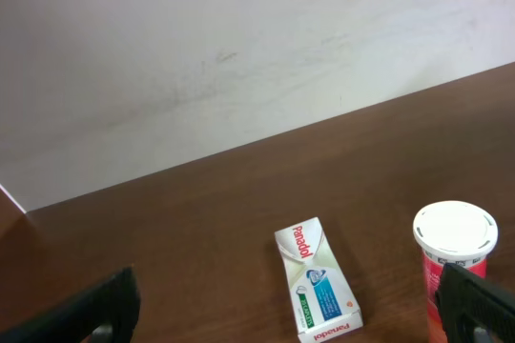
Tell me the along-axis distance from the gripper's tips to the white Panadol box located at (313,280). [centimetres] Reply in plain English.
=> Something like 13.1 cm.
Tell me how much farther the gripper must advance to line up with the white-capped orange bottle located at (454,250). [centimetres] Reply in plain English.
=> Roughly 3.6 cm ahead of the tips.
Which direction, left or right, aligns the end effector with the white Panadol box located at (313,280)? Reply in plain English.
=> Right, as far as I can tell.
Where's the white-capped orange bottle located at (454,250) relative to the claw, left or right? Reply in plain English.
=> For the white-capped orange bottle located at (454,250), it's right.
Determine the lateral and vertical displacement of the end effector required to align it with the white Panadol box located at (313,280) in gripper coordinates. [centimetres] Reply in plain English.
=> The in-plane displacement from the gripper axis to the white Panadol box located at (313,280) amounts to 2.0 cm to the right and 13.3 cm down.
